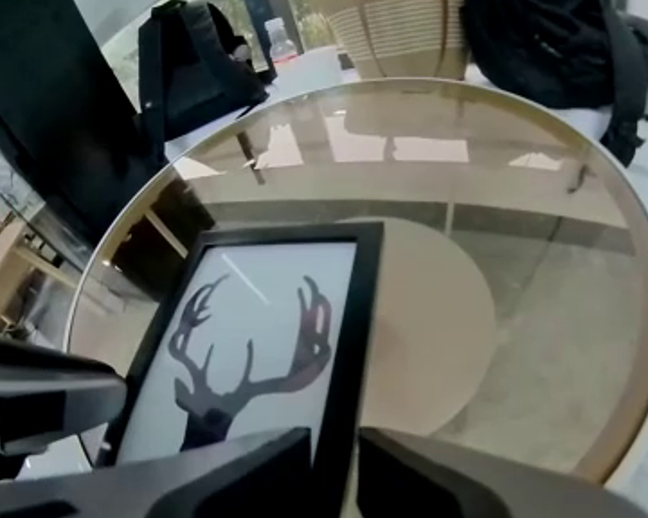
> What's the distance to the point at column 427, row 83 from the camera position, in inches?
14.6 inches from the camera.
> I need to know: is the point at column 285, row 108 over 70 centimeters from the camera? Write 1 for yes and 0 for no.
0
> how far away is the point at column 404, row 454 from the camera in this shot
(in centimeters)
I'd say 7.1 centimeters.
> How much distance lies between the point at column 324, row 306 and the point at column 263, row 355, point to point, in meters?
0.039 meters or so.
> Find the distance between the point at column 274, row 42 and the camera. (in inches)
About 22.4 inches from the camera.
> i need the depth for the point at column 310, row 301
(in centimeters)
That's 13.7 centimeters.
